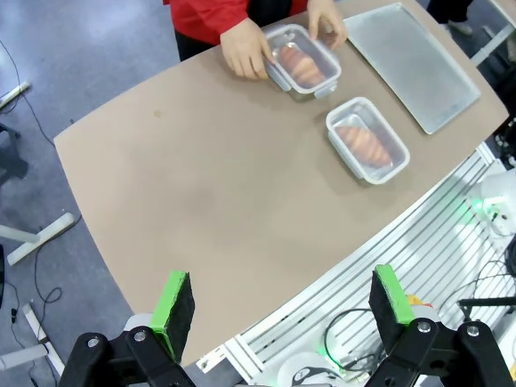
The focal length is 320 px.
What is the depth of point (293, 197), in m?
0.68
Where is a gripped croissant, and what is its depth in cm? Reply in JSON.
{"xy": [359, 140], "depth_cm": 70.4}
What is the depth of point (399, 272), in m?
0.81
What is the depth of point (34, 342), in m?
1.19
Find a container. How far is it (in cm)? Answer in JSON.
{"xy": [358, 113], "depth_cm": 74.1}
